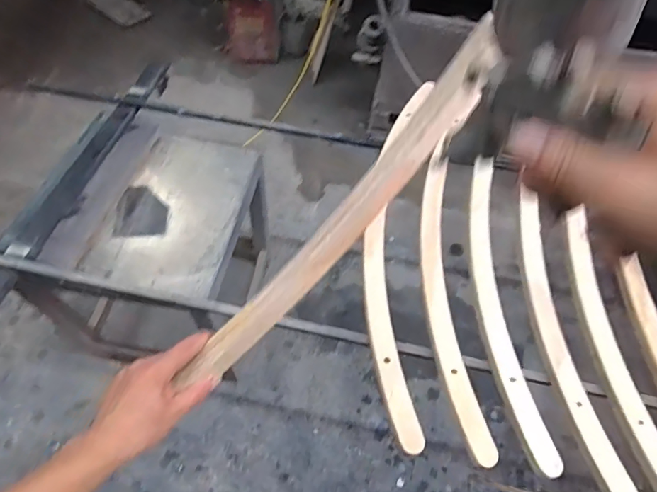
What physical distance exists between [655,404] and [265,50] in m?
2.180

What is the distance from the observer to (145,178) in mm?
1128

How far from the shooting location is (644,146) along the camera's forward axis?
188mm

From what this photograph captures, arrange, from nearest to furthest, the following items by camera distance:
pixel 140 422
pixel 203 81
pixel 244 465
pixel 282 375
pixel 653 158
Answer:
pixel 653 158, pixel 140 422, pixel 244 465, pixel 282 375, pixel 203 81

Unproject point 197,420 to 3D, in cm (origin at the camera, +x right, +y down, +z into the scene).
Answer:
(-40.7, 54.4, 141.6)

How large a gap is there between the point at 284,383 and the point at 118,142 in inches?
34.24

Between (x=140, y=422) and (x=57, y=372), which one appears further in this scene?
(x=57, y=372)

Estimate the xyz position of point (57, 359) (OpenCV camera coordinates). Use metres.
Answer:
(-0.879, 0.370, 1.489)

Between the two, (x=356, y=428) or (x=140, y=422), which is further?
(x=356, y=428)

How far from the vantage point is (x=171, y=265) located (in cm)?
100.8

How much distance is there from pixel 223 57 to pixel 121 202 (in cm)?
157.9

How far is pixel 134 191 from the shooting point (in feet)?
3.600

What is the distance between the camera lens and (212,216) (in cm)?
105.1

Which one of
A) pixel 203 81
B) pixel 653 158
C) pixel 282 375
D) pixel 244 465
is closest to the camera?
pixel 653 158

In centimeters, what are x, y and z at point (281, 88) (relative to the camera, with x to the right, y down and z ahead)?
(-23.7, -80.0, 230.9)

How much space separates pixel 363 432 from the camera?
1.406 m

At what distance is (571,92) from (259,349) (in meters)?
1.450

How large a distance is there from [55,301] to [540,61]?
1.542m

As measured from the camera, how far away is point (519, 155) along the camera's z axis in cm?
22.0

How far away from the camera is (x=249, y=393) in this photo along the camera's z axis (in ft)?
4.764

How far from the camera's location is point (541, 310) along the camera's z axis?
830 mm

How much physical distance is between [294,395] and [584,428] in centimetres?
92.8

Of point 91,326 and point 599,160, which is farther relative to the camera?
point 91,326
